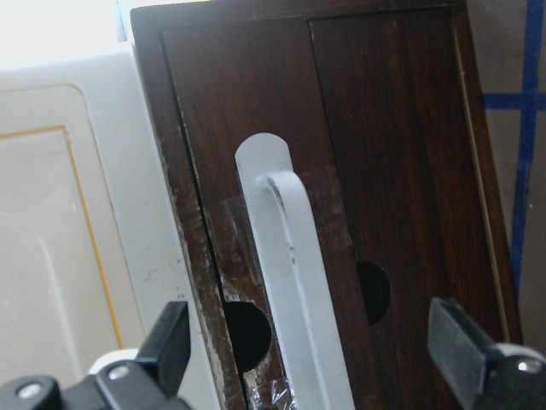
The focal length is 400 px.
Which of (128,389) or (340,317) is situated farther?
(340,317)

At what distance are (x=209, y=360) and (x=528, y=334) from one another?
0.213m

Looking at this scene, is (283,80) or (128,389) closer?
(128,389)

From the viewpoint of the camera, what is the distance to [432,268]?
247 millimetres

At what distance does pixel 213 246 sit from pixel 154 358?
4.21 inches

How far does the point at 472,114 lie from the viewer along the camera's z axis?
0.824 feet

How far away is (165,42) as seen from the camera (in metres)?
0.207

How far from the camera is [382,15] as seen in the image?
23.8 centimetres

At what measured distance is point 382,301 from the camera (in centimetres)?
23.9

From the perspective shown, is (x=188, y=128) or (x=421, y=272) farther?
(x=421, y=272)

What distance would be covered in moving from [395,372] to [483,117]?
16.8cm

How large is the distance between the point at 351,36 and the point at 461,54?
7.4cm

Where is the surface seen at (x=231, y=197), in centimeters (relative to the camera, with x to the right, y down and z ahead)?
(-2.6, -0.3, 21.5)

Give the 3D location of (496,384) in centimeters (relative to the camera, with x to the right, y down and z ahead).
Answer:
(4.8, 4.0, 8.8)

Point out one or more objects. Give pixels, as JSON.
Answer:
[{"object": "handle", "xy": [289, 282]}]

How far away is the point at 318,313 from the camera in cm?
19.0

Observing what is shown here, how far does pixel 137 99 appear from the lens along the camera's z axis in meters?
0.209

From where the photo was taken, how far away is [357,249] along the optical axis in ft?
0.773
